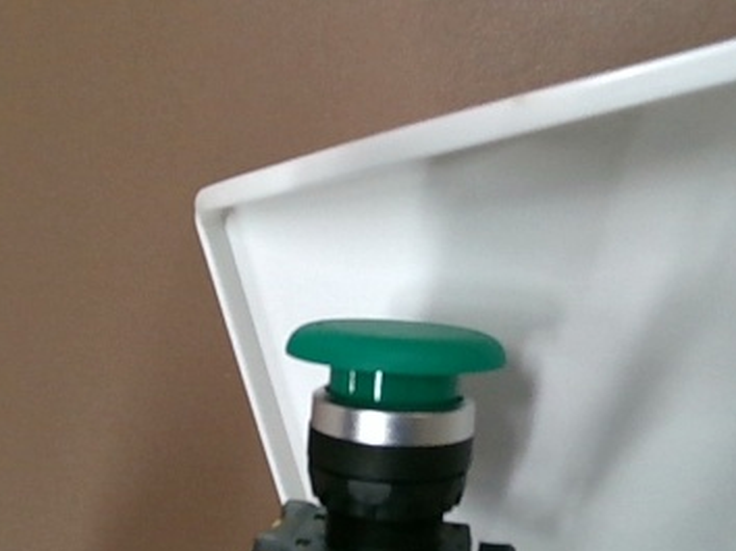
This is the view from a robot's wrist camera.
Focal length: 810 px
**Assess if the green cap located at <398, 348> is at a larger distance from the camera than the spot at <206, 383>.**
no

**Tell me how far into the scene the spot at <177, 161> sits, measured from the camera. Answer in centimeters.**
27.4 cm

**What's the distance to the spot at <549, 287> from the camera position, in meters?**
0.227 m

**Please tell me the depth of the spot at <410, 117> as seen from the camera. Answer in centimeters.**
24.4 cm

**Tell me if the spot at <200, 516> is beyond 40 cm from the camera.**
no

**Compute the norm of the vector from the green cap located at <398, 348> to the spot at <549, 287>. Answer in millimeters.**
103 mm

